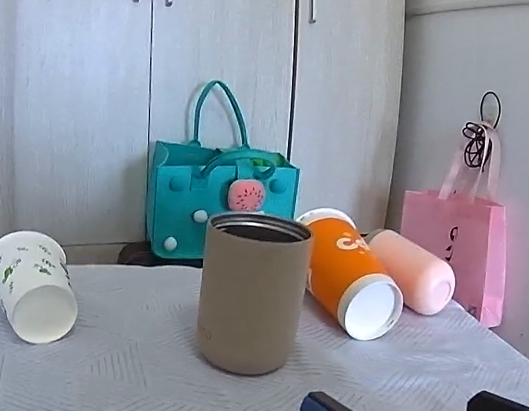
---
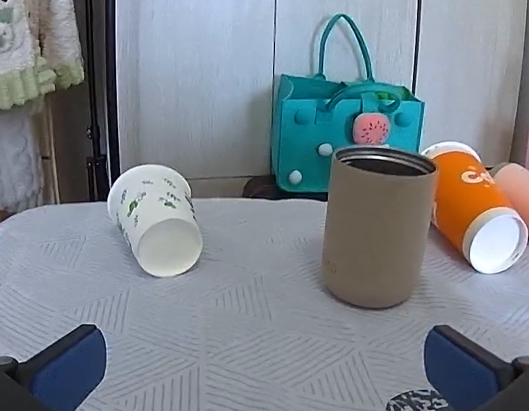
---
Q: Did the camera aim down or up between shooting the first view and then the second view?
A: down
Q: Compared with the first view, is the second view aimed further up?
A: no
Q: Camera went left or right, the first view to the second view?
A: left
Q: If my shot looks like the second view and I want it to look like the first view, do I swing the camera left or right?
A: right
